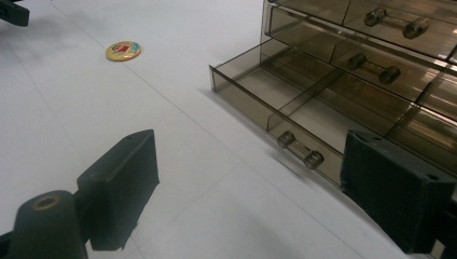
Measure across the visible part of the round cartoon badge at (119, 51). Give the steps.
True span: about 4.4 cm
Endpoints: (106, 51), (140, 51)
Span in the image = 140 - 106 = 34 px
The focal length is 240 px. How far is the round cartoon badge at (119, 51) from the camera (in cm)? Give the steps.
Distance from the camera = focal length * true span / span in the image = 240 * 4.4 / 34 = 31.1 cm
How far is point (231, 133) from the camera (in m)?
0.207
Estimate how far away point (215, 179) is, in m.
0.176
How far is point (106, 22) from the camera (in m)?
0.370
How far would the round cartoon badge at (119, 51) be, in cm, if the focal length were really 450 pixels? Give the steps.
Distance from the camera = focal length * true span / span in the image = 450 * 4.4 / 34 = 58.2 cm
